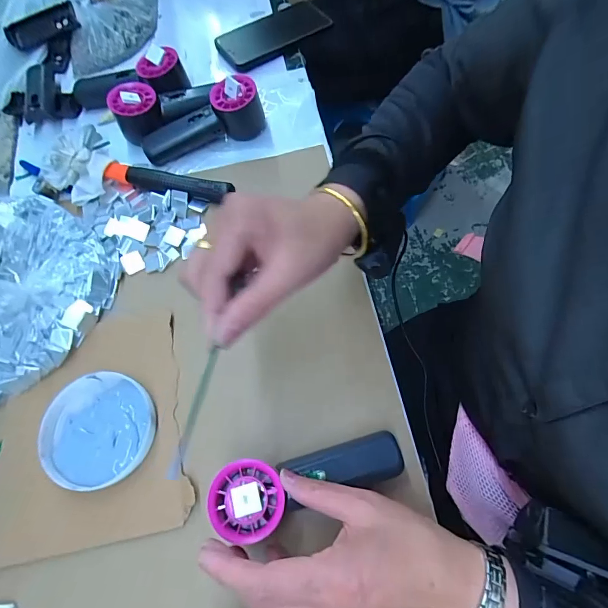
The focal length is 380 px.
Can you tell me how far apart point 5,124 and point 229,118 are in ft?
1.100

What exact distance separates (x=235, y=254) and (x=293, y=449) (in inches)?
8.49

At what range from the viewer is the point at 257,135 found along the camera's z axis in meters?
0.496

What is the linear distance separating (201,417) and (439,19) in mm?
838

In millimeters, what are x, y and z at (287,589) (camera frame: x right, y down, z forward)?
(-9, 164, 219)

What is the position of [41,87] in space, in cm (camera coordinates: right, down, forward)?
(-36.1, -29.8, 52.3)

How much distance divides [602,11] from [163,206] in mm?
409

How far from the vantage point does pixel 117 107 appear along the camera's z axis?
461mm

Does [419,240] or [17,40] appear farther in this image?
[419,240]

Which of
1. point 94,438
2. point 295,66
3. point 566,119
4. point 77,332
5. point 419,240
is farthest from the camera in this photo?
point 419,240

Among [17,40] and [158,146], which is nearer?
[158,146]

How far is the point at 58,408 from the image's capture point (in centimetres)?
35.5

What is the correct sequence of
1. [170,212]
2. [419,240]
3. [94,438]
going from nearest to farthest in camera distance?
[94,438] → [170,212] → [419,240]

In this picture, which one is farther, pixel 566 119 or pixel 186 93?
pixel 186 93

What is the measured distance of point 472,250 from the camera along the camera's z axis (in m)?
0.447

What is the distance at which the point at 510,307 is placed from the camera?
0.245m

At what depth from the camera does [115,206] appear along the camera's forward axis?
46.5cm

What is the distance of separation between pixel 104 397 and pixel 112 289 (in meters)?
0.117

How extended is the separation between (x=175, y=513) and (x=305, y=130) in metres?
0.454

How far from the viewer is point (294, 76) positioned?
535mm

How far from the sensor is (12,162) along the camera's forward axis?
0.510 m

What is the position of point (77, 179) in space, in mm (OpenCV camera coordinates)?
(-266, -146, 448)

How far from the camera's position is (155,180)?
1.487 ft
